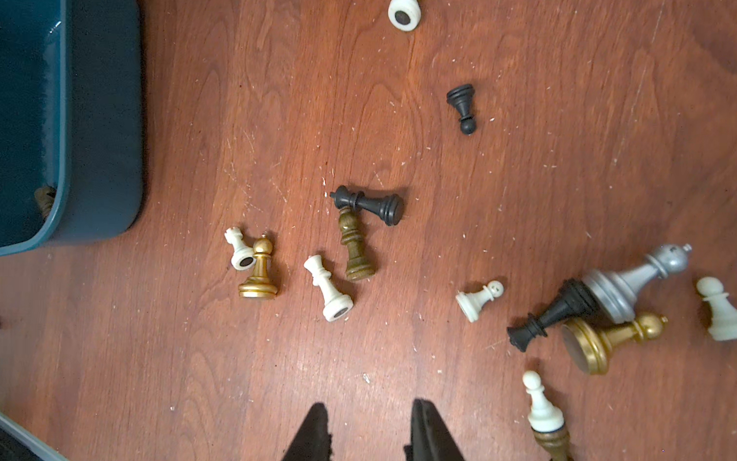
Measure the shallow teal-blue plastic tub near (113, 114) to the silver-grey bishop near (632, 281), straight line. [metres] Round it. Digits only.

0.35

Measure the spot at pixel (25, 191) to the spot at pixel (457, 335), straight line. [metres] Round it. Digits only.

0.42

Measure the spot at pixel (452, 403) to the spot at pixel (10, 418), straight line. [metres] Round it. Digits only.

0.46

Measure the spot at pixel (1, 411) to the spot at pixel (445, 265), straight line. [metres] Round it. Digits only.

0.49

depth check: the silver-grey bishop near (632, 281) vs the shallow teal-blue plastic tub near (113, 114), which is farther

shallow teal-blue plastic tub

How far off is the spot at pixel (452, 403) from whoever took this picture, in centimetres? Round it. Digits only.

18

